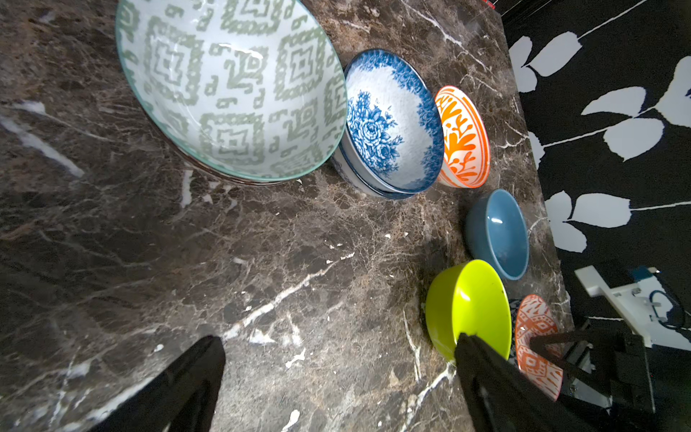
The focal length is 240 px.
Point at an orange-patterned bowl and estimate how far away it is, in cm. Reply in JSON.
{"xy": [466, 152], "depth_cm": 30.1}
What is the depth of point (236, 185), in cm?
18.9
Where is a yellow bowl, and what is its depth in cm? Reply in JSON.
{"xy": [466, 306], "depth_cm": 29.7}
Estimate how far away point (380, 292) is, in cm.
24.9
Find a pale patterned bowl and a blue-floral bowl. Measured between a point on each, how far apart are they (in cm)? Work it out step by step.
Pale patterned bowl: pixel (234, 71), depth ≈ 16.8 cm
Blue-floral bowl: pixel (392, 143), depth ≈ 25.0 cm
Offset across the image ≈ 13.0 cm
Depth offset = 25.0 − 16.8 = 8.2 cm
Total distance = √(offset across the image² + depth offset²) = √(13.0² + 8.2²) = 15.4 cm
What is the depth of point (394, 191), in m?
0.190
